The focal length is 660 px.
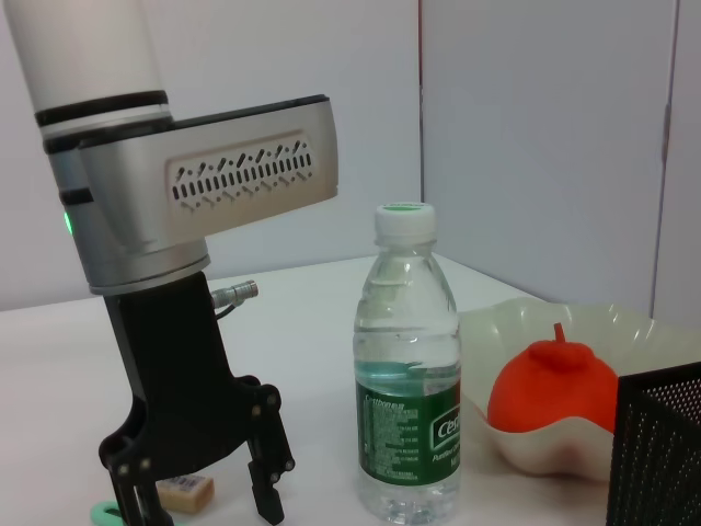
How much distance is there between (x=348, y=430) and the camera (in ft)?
1.561

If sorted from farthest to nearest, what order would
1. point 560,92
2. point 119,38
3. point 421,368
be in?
point 560,92 → point 421,368 → point 119,38

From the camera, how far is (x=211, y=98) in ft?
2.638

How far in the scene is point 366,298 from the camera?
14.16 inches

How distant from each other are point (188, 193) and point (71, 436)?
0.305 metres

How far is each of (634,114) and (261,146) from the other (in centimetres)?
42.1

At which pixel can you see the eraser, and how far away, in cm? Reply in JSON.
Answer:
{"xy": [187, 496], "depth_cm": 38.8}

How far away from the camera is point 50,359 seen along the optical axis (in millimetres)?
622

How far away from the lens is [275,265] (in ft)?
2.928

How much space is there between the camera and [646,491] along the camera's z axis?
0.289 metres

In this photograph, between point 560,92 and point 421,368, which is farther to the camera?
point 560,92

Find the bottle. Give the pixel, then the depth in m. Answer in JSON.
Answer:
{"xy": [408, 374], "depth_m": 0.348}

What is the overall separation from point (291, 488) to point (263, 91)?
550mm

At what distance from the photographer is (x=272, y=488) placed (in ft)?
1.194

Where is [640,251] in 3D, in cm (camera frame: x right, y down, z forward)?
(25.0, -1.1, 59.4)

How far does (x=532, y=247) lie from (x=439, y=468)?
428mm

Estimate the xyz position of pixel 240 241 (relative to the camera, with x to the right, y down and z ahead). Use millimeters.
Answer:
(-154, -30, 864)

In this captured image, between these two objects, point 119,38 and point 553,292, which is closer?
point 119,38

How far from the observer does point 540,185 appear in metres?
0.711
